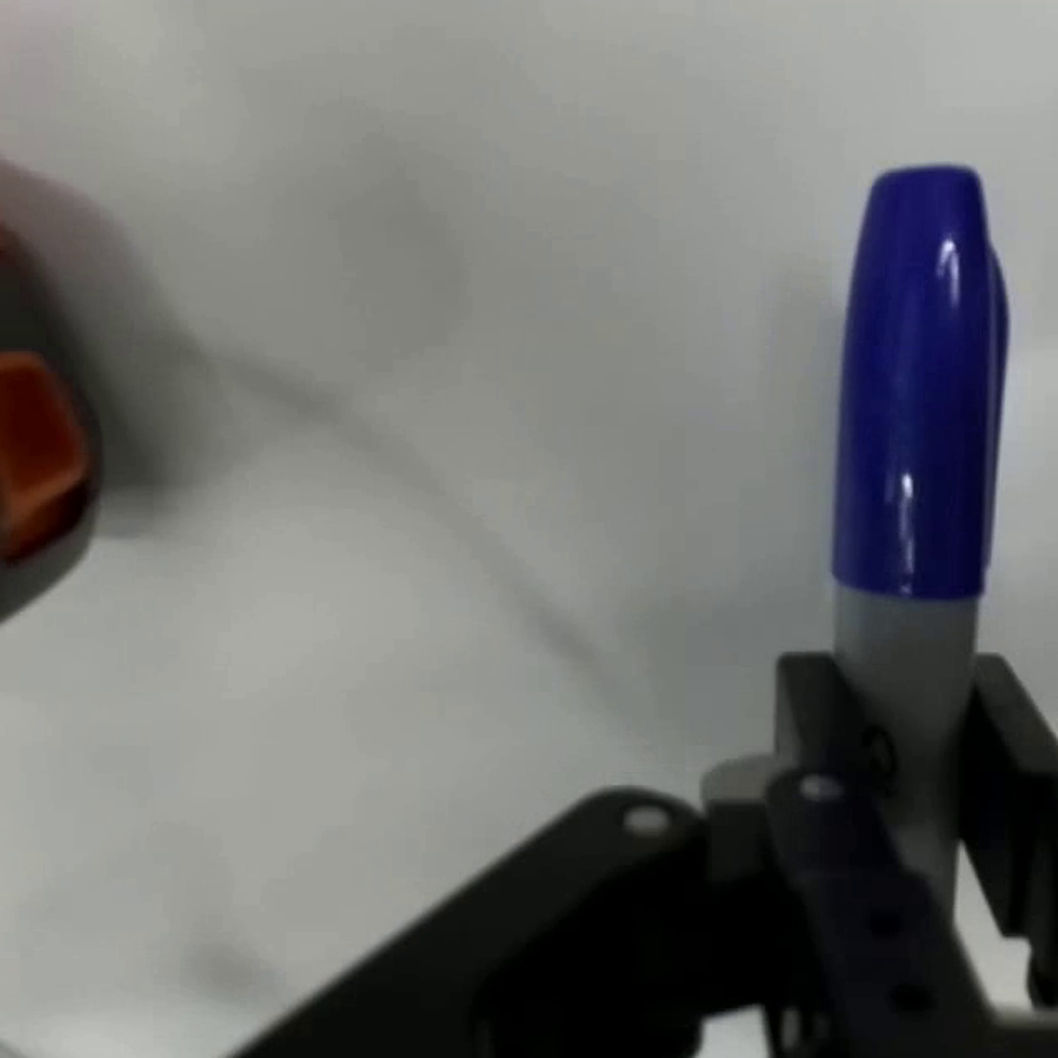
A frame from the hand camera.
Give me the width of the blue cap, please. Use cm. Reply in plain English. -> Best guess: 1.8cm.
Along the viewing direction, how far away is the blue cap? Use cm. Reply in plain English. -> 13.5cm from the camera.
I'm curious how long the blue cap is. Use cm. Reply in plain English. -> Probably 4.8cm.
